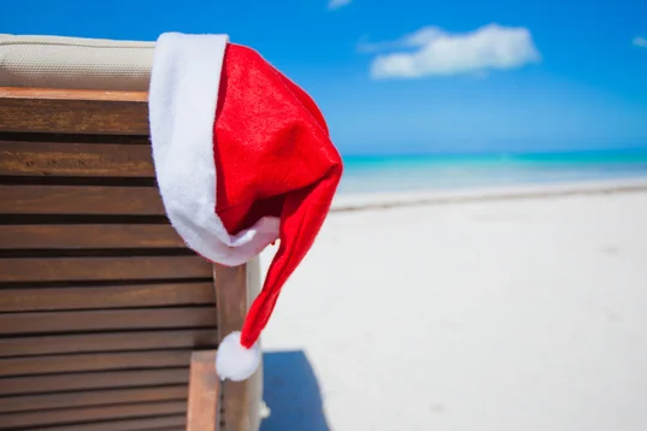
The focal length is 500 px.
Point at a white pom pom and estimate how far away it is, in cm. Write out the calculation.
Location: (236, 359)
Edges: (234, 332), (239, 381)
Apparent span = √((239 - 234)² + (381 - 332)²) = 49 px
Actual span ≈ 5.9 cm
Distance from the camera = focal length × actual span / apparent span = 500 × 5.9 / 49 = 60.2 cm
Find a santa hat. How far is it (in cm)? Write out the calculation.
Location: (237, 167)
Edges: (209, 35), (254, 370)
Apparent span = √((254 - 209)² + (370 - 35)²) = 338 px
Actual span ≈ 33.4 cm
Distance from the camera = focal length × actual span / apparent span = 500 × 33.4 / 338 = 49.4 cm
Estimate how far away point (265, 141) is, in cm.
48.2
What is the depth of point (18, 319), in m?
0.61
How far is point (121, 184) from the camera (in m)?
0.54
